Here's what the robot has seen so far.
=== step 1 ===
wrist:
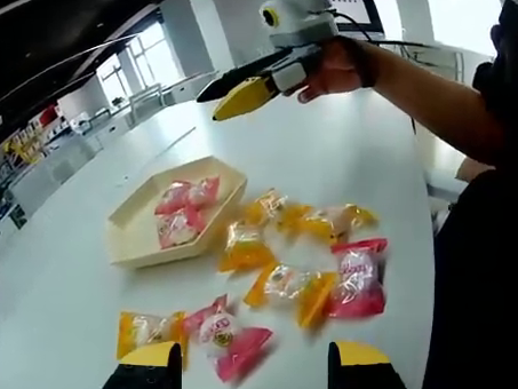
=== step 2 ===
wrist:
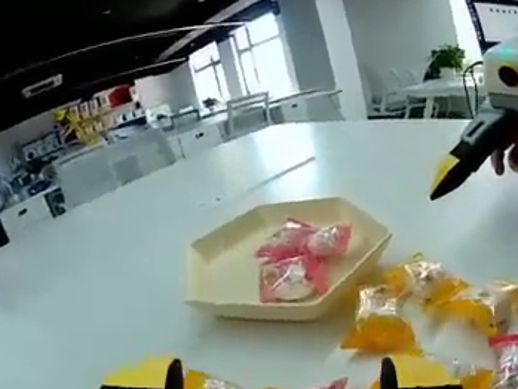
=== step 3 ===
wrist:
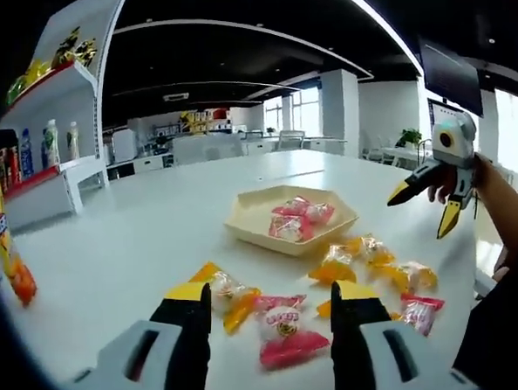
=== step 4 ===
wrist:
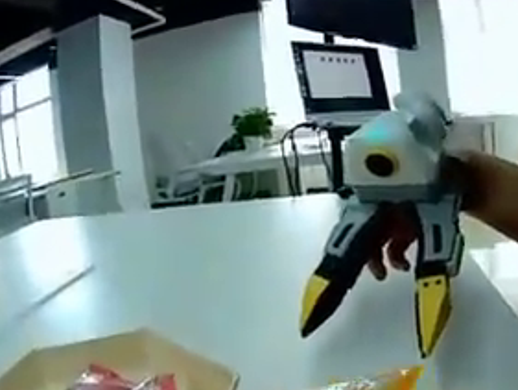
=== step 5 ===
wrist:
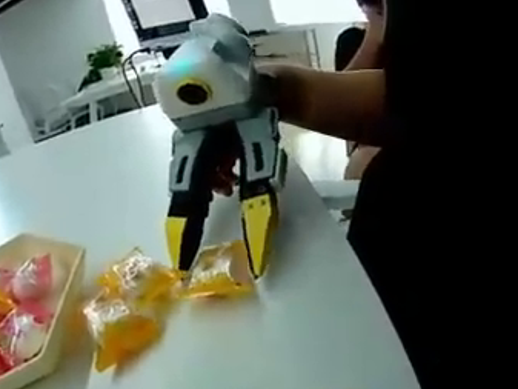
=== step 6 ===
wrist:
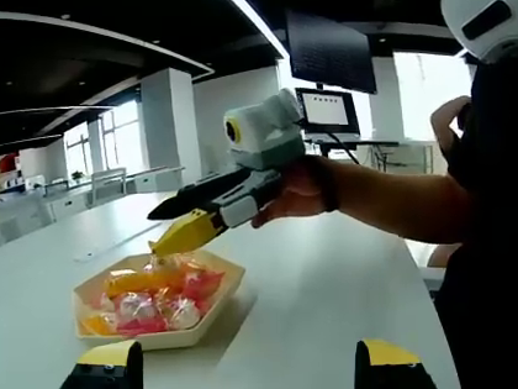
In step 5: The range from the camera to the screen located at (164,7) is 94.9 cm.
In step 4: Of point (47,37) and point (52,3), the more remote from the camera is point (47,37).
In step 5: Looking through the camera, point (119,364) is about 16.9 cm away.
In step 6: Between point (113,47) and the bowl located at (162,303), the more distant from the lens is point (113,47).
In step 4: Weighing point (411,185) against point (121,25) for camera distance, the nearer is point (411,185).
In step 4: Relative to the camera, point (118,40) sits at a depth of 393.3 cm.
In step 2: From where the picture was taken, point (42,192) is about 190.2 cm away.
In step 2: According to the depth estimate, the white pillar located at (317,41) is 371.1 cm from the camera.
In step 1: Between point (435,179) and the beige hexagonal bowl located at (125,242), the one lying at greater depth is point (435,179).
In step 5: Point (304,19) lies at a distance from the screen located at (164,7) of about 351.7 cm.
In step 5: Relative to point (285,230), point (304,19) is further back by 359.1 cm.
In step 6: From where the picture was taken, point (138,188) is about 274.9 cm away.
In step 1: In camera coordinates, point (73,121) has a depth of 440.7 cm.
